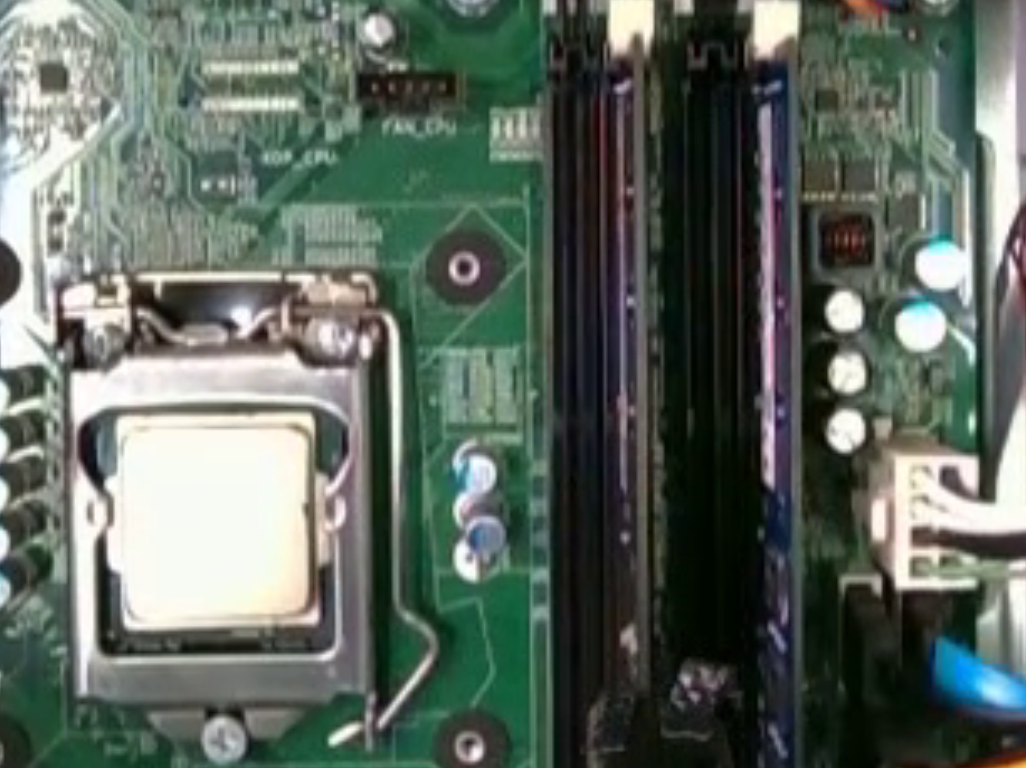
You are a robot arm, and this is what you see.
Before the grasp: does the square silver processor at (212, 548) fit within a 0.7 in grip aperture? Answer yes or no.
no
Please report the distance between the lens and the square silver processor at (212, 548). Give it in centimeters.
20.1 cm, roughly.
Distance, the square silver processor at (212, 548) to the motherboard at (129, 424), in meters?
The distance is about 0.023 m.
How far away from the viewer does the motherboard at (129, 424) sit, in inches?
It's 7.9 in away.
